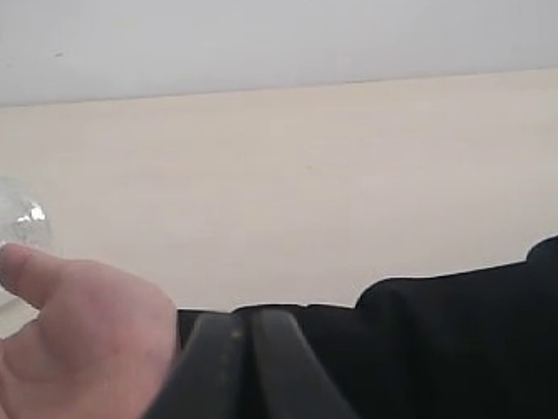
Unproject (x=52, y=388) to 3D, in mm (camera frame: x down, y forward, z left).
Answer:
(52, 242, 66)

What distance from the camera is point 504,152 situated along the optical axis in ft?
1.796

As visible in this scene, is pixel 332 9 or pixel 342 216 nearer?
pixel 342 216

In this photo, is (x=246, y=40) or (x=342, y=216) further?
(x=246, y=40)

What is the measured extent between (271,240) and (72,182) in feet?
0.464

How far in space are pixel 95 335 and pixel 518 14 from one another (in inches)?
19.47

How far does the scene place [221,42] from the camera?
0.601m

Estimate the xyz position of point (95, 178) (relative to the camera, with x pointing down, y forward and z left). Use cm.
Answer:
(-1.9, 51.5, 11.7)

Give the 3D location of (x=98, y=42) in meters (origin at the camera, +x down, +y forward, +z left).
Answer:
(-0.121, 0.583, 0.131)

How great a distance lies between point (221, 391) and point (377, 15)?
55.0 centimetres

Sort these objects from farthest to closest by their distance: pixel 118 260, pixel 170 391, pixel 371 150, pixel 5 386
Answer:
pixel 371 150, pixel 118 260, pixel 5 386, pixel 170 391

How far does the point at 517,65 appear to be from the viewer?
0.662 meters

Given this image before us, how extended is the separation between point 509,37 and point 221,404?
605 mm

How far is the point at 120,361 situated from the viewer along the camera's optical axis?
239 mm

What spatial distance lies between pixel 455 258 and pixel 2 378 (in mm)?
265

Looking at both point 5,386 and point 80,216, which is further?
point 80,216

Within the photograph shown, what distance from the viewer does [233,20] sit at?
591 millimetres

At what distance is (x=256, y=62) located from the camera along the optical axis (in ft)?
2.021

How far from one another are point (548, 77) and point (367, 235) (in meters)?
0.269

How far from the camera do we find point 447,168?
1.732 feet

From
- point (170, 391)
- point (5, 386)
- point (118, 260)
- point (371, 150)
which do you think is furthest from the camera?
point (371, 150)

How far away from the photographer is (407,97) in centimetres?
61.6

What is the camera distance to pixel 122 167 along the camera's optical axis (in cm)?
52.7
